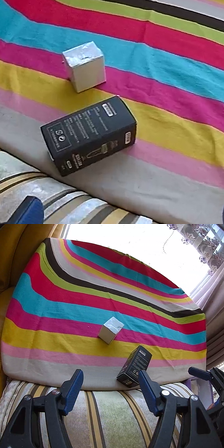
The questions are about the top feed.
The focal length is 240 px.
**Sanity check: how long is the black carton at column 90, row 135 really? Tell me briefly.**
I'd say 80 mm.

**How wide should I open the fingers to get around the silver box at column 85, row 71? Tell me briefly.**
About 43 mm, judging by the image.

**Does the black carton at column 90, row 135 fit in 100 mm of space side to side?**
Yes

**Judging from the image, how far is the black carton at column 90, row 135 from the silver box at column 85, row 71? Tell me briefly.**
I get 88 mm.

